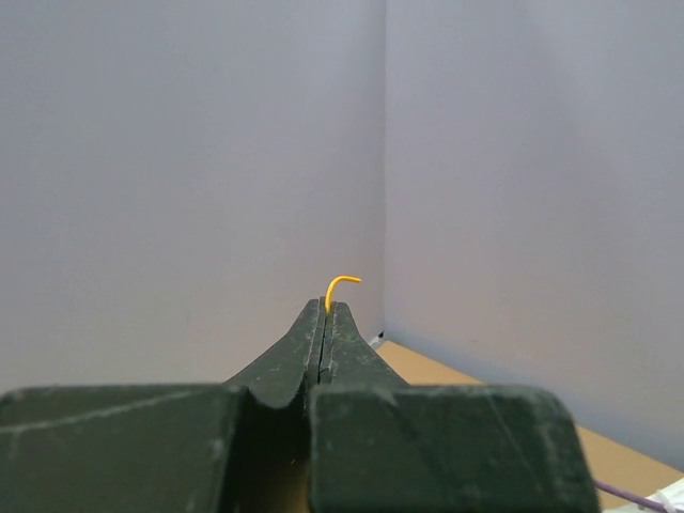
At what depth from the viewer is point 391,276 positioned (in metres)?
1.08

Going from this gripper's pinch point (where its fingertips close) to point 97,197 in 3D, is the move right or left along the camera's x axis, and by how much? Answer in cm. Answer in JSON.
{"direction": "left", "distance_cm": 30.3}

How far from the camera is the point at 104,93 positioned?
0.49 metres

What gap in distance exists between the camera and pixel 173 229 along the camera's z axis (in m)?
0.61

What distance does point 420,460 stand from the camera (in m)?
0.03

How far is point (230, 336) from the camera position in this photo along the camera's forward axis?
752 millimetres

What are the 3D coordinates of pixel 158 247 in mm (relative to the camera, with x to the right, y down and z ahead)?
(-268, -22, 600)

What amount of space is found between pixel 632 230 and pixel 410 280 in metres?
0.48

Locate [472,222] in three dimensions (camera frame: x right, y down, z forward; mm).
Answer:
(270, -84, 882)

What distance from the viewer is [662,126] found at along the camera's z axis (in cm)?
62.6

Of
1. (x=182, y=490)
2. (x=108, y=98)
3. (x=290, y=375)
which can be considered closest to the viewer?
(x=182, y=490)

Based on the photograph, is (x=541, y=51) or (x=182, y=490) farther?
(x=541, y=51)

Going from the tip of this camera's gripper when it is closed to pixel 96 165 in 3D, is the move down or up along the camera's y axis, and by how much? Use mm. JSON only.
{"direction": "up", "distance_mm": 135}

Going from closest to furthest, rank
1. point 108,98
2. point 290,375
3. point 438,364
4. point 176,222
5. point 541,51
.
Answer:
point 290,375 → point 108,98 → point 176,222 → point 541,51 → point 438,364

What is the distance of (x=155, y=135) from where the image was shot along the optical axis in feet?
1.81

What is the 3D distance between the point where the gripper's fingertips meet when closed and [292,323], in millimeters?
739

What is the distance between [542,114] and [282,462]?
807 mm

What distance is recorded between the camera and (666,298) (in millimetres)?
700

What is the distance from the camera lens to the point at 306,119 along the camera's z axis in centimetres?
74.8

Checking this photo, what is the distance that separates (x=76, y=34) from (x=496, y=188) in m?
0.71

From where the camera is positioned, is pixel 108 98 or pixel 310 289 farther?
pixel 310 289

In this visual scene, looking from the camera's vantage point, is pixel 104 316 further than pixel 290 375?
Yes

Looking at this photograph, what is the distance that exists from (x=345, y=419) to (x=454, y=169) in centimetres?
88.8

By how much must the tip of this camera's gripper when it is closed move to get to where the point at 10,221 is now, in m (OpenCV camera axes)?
(-0.363, -0.061, 0.306)

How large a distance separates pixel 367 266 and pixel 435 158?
0.30 m

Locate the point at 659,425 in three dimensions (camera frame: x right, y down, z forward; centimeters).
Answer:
(59.2, 30.7, 77.8)

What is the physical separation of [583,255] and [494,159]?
24.2 centimetres
